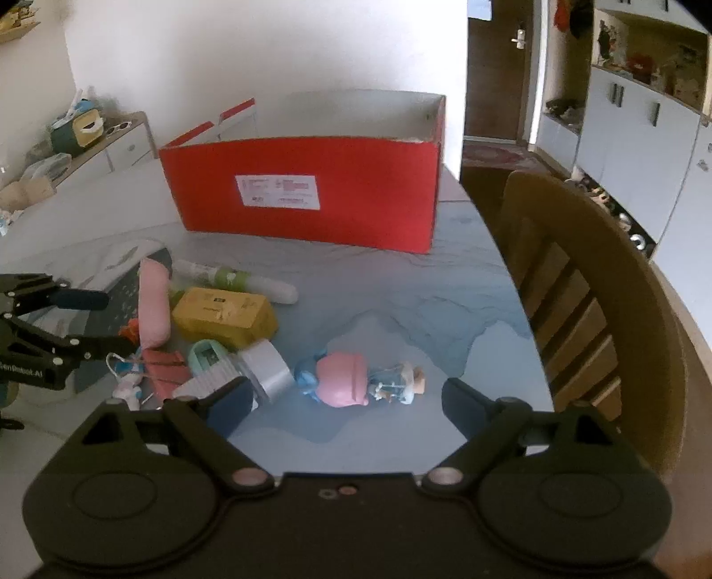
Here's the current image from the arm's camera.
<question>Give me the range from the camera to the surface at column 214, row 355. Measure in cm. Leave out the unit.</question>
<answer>20.3</answer>
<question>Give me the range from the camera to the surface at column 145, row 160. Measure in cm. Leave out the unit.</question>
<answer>103.4</answer>
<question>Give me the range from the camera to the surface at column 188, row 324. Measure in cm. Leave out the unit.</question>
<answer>21.0</answer>
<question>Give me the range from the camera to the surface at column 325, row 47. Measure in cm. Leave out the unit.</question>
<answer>87.8</answer>
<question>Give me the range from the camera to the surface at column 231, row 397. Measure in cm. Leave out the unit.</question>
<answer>11.4</answer>
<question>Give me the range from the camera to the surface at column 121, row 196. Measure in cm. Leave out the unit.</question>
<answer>46.2</answer>
